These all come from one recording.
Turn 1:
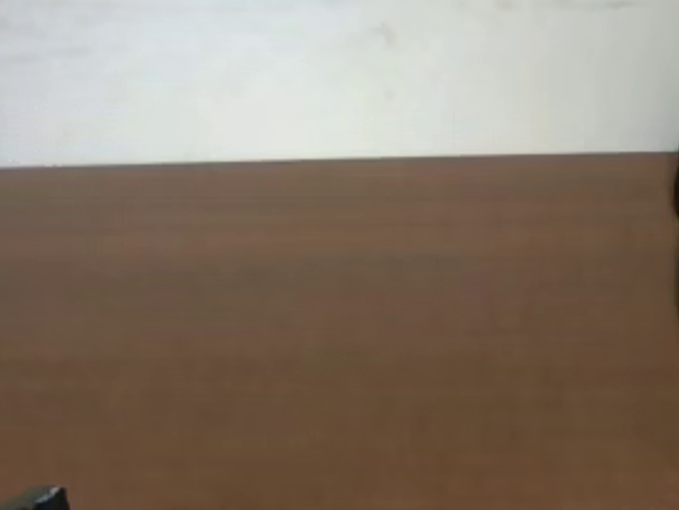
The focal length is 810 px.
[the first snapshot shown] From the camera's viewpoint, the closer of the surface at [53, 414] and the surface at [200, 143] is the surface at [53, 414].
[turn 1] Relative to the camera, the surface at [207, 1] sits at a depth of 23.7 inches.
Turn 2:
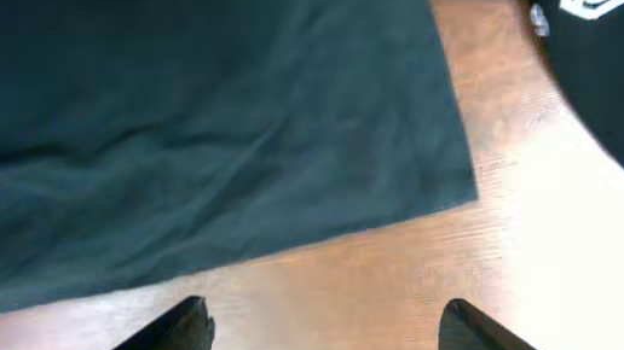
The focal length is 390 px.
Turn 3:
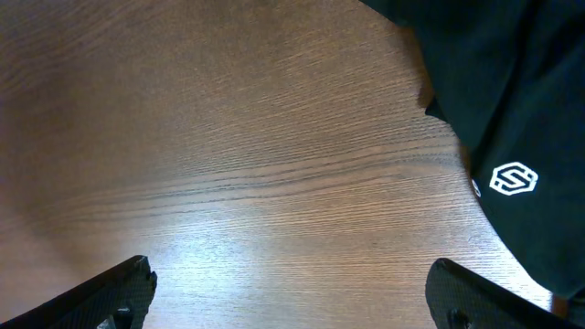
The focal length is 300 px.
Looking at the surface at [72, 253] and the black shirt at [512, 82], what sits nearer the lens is the black shirt at [512, 82].
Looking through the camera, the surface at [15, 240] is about 17.2 inches away.
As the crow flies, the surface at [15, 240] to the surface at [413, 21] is 23.0 inches.
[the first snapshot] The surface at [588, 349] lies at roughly 15.5 inches from the camera.
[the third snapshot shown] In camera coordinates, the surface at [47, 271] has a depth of 17.3 inches.
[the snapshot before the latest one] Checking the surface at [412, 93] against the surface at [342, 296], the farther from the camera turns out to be the surface at [342, 296].
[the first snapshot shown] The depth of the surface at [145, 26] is 24.5 inches.
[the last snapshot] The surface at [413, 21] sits 5.9 inches from the camera.
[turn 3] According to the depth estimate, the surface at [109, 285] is 2.9 inches from the camera.
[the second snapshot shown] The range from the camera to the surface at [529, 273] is 8.2 inches.
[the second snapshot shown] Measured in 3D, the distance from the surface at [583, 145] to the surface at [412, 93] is 3.3 inches.
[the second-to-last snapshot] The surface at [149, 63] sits 8.2 inches from the camera.
